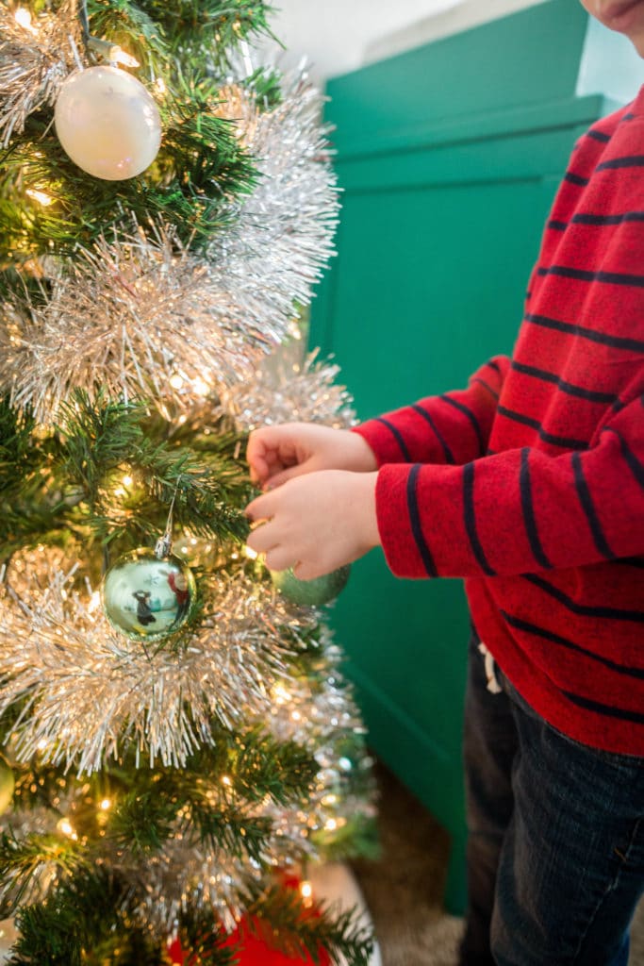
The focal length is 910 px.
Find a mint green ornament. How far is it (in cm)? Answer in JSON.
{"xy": [148, 594], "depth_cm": 56.8}
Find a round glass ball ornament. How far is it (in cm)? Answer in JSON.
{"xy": [107, 123], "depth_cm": 51.8}
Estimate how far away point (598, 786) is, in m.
0.58
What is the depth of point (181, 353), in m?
0.61
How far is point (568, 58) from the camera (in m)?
0.80
